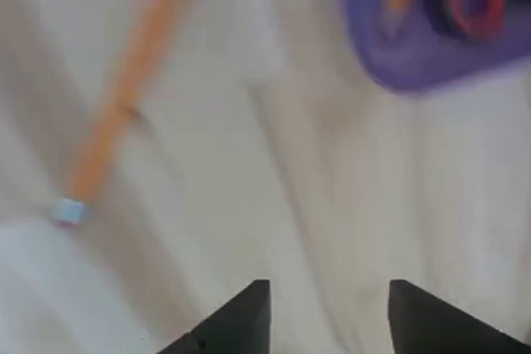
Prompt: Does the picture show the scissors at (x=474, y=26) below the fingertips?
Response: no

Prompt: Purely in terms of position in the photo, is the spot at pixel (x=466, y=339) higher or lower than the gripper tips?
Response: lower

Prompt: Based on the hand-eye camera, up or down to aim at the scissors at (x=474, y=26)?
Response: up

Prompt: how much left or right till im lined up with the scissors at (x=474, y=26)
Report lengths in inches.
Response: right 2.6 in

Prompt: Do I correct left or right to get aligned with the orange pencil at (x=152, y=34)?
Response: left

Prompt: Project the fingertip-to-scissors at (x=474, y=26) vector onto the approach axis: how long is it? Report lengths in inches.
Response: approx. 3.9 in

